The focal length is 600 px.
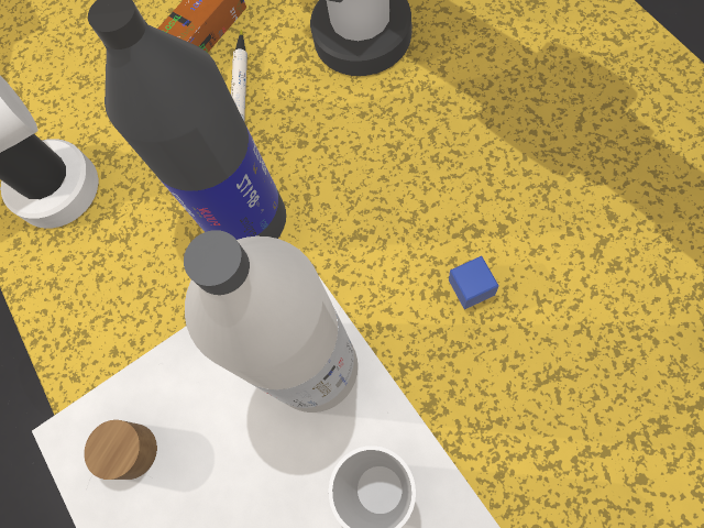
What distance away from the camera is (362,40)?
0.683 metres

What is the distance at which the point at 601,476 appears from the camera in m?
0.538

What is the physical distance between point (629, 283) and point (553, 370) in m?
0.117

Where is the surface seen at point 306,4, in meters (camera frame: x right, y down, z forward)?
(-0.057, -0.323, 0.753)

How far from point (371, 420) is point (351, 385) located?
0.038 m

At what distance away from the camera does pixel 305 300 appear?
36.0cm

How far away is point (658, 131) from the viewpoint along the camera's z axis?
0.645 metres

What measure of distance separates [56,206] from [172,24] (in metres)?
0.252

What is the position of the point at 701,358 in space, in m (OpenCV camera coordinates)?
(0.325, 0.088, 0.563)

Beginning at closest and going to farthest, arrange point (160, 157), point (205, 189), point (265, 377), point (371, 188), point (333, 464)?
point (265, 377), point (160, 157), point (205, 189), point (333, 464), point (371, 188)

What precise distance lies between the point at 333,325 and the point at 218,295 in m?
0.127

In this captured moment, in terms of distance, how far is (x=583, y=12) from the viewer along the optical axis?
706 mm

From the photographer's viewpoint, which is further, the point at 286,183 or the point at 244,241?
the point at 286,183

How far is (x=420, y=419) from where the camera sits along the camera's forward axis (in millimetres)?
568

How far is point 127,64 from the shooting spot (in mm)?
391

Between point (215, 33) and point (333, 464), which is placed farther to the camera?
point (215, 33)

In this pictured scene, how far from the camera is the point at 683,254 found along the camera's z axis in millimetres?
597
